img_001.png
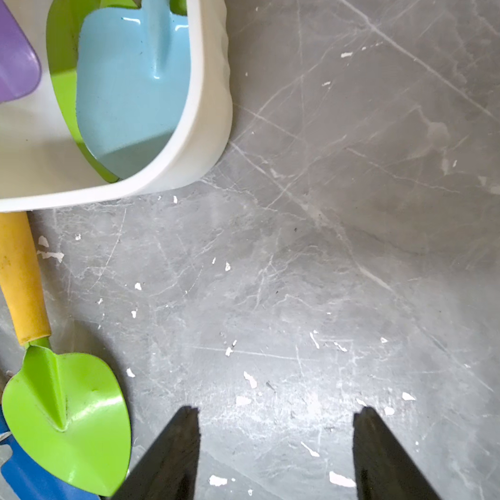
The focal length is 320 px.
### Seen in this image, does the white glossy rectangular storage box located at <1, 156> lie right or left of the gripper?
left

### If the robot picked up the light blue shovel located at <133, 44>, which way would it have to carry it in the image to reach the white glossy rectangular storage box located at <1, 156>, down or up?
down

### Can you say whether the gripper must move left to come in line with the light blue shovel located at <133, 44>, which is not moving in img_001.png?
yep

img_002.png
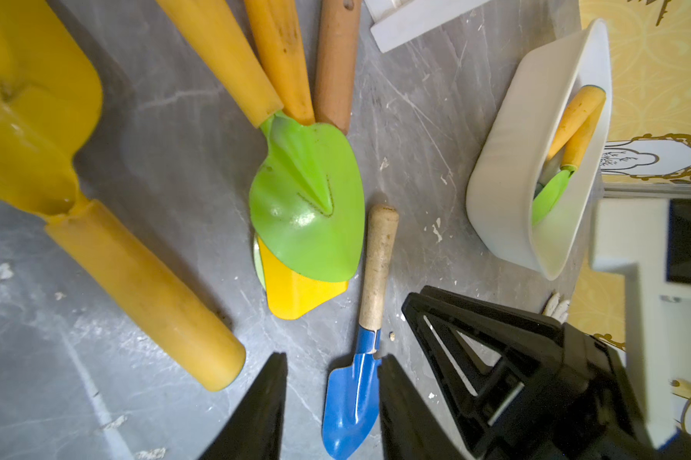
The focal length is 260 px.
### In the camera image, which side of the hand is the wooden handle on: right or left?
right

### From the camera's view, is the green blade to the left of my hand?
yep

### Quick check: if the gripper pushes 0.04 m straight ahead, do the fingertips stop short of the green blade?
yep

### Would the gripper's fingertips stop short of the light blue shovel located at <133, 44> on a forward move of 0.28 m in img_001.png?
nope

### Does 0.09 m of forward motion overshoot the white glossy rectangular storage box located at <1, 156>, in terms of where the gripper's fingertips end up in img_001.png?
nope

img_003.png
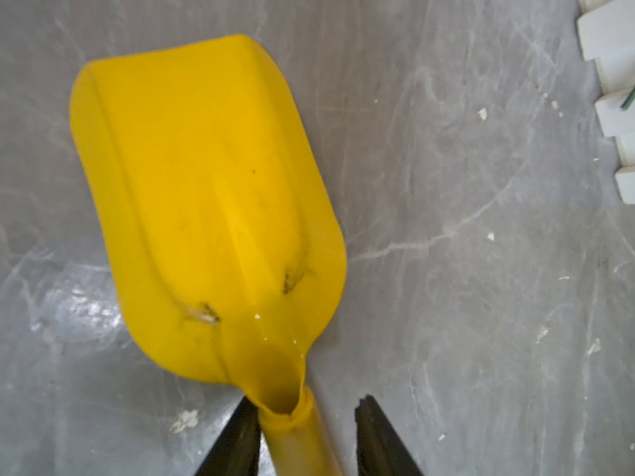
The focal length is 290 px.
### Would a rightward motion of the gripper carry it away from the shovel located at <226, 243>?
yep

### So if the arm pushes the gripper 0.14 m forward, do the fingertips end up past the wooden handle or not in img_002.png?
yep

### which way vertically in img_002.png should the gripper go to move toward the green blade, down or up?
up

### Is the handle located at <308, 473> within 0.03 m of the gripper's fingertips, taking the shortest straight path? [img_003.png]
yep

